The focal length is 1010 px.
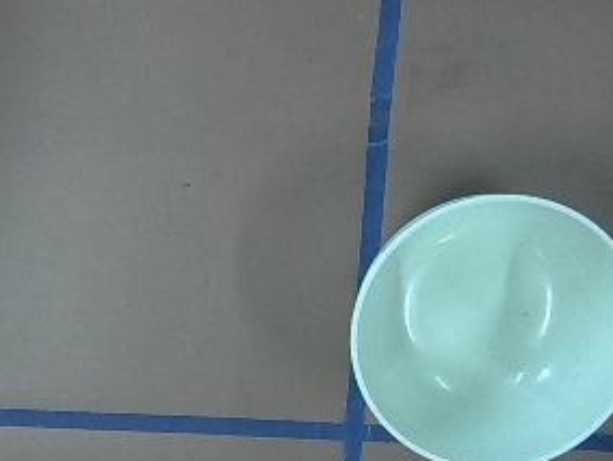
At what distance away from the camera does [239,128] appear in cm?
49.4

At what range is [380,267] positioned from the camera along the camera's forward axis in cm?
47.1

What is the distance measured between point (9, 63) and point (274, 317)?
0.183 m

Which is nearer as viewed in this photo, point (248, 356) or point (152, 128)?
point (152, 128)

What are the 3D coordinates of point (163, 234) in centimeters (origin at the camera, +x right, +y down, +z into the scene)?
(-7.2, 0.2, 50.6)

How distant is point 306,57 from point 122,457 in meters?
0.233

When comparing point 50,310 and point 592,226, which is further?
point 50,310

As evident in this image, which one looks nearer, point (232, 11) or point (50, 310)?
point (232, 11)

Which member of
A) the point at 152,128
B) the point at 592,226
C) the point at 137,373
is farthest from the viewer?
the point at 137,373

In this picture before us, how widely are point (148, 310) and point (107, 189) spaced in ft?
0.219

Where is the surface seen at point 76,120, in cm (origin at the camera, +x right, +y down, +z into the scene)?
(-11.3, -5.4, 48.8)

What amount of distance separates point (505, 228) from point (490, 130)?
0.160 feet

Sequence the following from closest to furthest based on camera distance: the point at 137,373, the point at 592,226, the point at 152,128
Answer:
the point at 592,226
the point at 152,128
the point at 137,373

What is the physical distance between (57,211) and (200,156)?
0.077 meters

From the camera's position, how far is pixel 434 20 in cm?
48.7

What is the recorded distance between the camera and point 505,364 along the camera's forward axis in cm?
52.2

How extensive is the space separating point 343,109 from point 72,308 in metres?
0.171

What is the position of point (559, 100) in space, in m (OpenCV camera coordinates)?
(0.124, -0.064, 0.501)

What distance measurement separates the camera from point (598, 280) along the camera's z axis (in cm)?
48.4

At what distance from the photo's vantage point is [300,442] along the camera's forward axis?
540 mm

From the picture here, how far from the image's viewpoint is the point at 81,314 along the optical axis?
1.685 ft

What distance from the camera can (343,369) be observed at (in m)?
0.531

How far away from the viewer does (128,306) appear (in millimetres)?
514
